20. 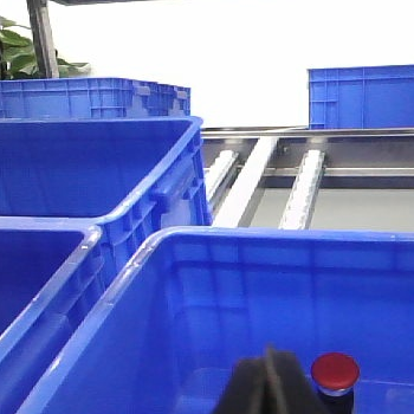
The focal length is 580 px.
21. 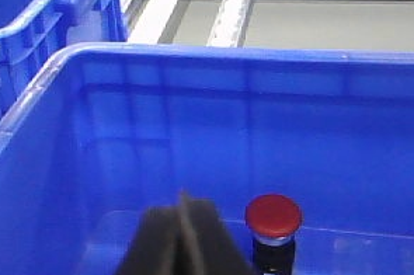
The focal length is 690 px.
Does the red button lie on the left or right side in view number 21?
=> right
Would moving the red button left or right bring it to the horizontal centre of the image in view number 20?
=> left
